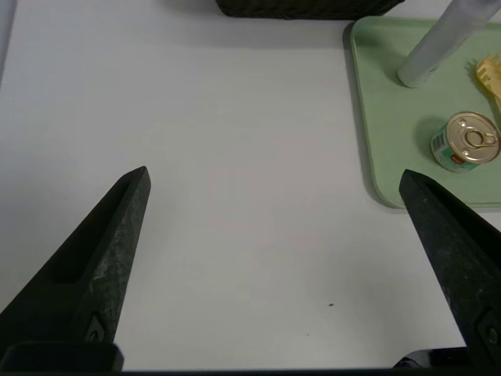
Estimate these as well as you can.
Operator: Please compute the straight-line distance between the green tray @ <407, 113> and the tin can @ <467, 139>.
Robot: 77 mm
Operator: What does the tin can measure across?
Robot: 74 mm
